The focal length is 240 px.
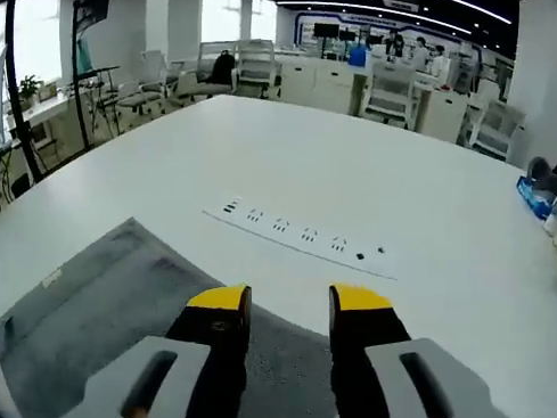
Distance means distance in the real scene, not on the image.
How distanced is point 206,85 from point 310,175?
230.8 centimetres

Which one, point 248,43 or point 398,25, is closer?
point 248,43

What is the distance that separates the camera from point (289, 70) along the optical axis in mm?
2275

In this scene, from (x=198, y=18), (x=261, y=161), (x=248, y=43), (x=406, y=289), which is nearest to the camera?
(x=406, y=289)

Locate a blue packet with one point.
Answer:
(535, 197)

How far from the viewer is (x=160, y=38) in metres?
2.842

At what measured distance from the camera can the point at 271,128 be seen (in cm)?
63.6

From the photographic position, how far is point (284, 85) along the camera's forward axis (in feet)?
7.877

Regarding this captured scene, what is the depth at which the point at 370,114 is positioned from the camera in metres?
2.133

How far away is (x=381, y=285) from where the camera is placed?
0.872 feet

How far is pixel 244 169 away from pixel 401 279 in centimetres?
33.8

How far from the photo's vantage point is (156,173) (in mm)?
434

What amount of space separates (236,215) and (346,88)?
2258 mm

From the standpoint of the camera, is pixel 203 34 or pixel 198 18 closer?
pixel 198 18

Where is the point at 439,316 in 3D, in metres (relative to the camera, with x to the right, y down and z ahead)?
(0.190, 0.137, 0.222)

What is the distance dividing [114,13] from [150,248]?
4882 mm

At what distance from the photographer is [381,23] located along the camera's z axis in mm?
4414

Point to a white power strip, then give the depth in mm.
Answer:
(297, 239), 323 mm

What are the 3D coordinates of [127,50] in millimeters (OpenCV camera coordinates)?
(-2842, -2791, 3041)

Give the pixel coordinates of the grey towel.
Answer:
(99, 324)
